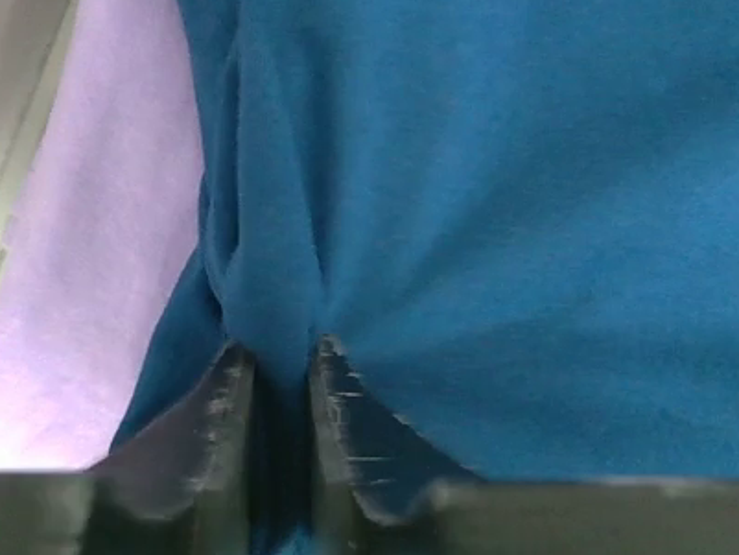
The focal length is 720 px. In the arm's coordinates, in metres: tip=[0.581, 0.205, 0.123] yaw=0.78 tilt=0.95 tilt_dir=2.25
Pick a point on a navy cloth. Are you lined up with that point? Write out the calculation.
Navy cloth: at (557, 131)
Going straight down, the gripper lands at: (279, 351)
Offset right in the picture ≈ 0.063 m
Offset up in the picture ≈ 0.047 m
Picture right, in the arm's axes = (cos(yaw), sin(yaw)) = (cos(0.78), sin(0.78)) = (0.711, 0.703)
Picture up, in the arm's axes = (-sin(yaw), cos(yaw)) = (-0.703, 0.711)
Move = offset right × picture right + offset up × picture up = 0.063 × (0.711, 0.703) + 0.047 × (-0.703, 0.711) = (0.012, 0.078) m
Goal = tip + move = (0.581, 0.205) + (0.012, 0.078) = (0.593, 0.283) m
Distance to move = √(0.012² + 0.078²) = 0.079 m
Lined up (within 0.02 m)? 0.079 ≥ 0.02, so no
